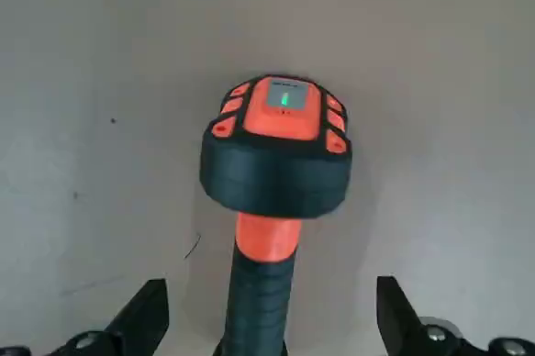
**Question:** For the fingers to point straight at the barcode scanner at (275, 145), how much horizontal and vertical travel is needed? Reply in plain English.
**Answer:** Move 0.001 m right and 0.060 m up.

